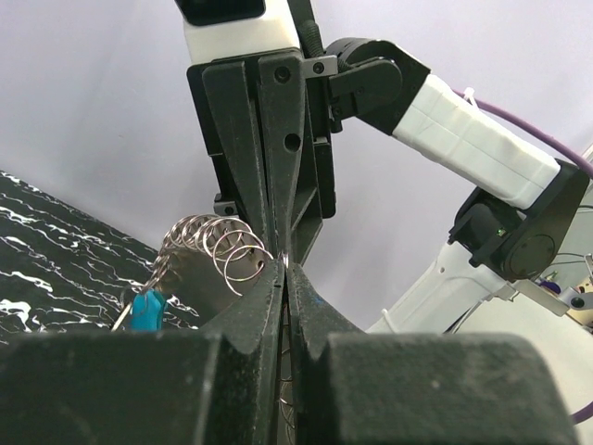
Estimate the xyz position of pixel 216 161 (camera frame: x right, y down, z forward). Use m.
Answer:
(-0.044, -0.038, 0.218)

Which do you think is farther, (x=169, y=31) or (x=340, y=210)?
(x=340, y=210)

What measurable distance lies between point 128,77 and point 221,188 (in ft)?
1.542

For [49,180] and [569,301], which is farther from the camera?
[569,301]

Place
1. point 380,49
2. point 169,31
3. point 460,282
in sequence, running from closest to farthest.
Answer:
point 380,49 → point 460,282 → point 169,31

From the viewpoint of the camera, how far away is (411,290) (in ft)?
1.482

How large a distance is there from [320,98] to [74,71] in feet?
1.805

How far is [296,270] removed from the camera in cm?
12.8

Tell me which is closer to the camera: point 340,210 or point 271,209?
point 271,209

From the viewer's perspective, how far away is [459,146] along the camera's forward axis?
324mm

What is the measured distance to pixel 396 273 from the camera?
75.0cm

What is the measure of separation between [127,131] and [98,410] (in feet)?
2.202

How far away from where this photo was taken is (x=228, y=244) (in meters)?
0.164

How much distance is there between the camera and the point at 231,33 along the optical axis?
0.184m

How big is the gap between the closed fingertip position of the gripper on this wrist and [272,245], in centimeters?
2.6

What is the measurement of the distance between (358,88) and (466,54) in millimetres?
448

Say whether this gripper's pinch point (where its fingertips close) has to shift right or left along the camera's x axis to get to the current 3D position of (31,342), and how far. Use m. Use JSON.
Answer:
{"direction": "left", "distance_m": 0.022}

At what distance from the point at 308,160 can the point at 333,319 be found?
13.6 cm

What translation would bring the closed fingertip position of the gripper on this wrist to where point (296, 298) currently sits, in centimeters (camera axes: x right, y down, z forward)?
(0.4, 0.2, -4.9)

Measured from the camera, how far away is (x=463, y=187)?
67.6 cm

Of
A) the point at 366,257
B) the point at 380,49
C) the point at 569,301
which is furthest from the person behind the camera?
the point at 569,301

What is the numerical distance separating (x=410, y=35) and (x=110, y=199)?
58.9cm

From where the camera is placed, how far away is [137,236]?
69.0 centimetres

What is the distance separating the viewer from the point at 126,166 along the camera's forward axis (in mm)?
644

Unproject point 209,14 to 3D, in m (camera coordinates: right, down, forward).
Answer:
(-0.040, -0.105, 0.178)

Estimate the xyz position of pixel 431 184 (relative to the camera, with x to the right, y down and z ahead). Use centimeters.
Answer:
(26.3, -7.7, 67.2)

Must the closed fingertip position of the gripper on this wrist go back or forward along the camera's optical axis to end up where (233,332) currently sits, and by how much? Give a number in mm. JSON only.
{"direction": "back", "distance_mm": 74}
